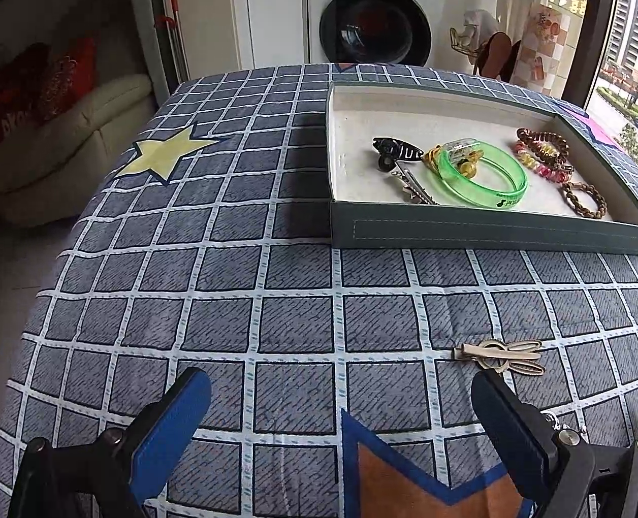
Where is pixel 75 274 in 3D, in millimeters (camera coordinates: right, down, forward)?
(-189, 8, 189)

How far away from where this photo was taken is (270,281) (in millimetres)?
175

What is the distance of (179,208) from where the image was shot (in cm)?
22.3

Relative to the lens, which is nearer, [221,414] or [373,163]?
[221,414]

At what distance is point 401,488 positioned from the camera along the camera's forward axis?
0.102 m

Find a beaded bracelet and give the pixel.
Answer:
(543, 156)

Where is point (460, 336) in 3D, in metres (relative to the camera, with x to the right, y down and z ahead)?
(0.073, 0.040, 0.147)

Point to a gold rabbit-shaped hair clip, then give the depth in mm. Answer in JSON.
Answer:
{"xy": [500, 355], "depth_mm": 134}

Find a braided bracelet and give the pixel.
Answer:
(583, 199)

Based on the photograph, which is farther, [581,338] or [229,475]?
[581,338]

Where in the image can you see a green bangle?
[482,175]

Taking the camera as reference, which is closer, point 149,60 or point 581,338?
point 581,338

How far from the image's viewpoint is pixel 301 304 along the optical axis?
164 millimetres

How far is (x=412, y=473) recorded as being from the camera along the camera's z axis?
0.348ft

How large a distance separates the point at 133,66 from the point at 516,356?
1.516 m

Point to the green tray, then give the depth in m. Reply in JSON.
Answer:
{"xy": [489, 232], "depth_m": 0.171}

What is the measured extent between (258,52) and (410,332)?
1514 millimetres

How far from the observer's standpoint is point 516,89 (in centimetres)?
41.8

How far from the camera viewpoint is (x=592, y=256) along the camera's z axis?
0.177m

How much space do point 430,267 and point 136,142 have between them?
346 millimetres

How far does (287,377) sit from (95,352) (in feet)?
0.399

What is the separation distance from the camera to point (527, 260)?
0.177 meters

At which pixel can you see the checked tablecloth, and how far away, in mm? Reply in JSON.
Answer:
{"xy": [235, 298], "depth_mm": 169}
